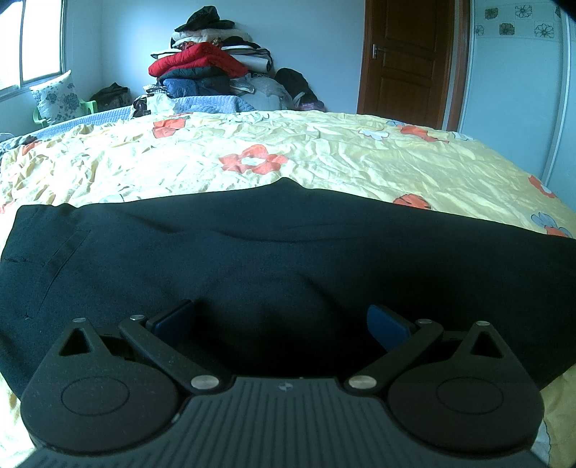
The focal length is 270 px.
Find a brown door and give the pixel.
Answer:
(406, 61)

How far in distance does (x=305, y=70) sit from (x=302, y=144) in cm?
210.3

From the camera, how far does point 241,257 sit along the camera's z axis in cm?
16.0

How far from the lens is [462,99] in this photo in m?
1.089

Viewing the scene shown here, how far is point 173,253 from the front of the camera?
0.164m

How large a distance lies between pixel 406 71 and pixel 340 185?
2406 mm

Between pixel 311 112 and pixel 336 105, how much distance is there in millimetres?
1851

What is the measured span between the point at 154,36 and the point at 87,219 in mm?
2697

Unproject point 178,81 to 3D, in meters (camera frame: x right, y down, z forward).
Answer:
(-0.715, -1.055, 1.447)

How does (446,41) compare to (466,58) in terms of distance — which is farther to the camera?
(446,41)

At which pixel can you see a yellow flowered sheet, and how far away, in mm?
(288, 151), 378 mm

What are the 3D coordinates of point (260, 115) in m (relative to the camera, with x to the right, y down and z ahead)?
(-0.062, -0.307, 0.604)

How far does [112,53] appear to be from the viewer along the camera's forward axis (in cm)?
180.4

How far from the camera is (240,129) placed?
0.486 m

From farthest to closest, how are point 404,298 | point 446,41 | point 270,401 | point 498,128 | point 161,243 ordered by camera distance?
point 446,41 > point 498,128 > point 161,243 > point 404,298 > point 270,401

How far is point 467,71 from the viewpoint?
983mm

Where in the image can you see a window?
[32,39]

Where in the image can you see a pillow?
(58, 95)

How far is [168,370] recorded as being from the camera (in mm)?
63

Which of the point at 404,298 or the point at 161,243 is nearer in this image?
the point at 404,298

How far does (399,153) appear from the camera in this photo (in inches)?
15.84
